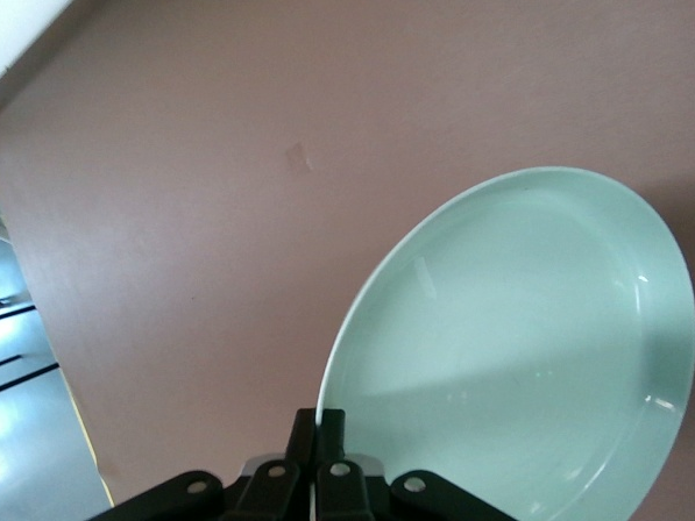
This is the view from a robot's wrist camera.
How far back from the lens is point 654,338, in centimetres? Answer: The depth is 19.1 cm.
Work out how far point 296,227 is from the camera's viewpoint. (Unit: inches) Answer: About 17.7 in.
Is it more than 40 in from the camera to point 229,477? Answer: no
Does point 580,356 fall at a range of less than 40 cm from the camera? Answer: yes
